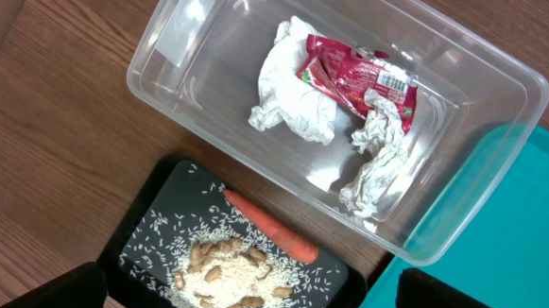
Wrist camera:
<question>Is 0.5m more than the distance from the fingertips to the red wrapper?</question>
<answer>yep</answer>
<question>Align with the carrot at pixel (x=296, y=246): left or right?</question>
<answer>right</answer>
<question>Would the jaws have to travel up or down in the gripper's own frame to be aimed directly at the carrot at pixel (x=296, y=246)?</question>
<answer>down</answer>
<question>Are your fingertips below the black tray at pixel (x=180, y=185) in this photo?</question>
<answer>yep</answer>
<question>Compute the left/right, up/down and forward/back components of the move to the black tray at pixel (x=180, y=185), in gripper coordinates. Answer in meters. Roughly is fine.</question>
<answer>0.09m to the left, 0.11m down and 0.26m forward</answer>
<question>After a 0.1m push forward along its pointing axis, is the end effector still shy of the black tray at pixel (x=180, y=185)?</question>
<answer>yep</answer>
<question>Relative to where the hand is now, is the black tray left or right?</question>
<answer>left</answer>
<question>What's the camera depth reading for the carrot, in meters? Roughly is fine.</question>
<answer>0.34m</answer>
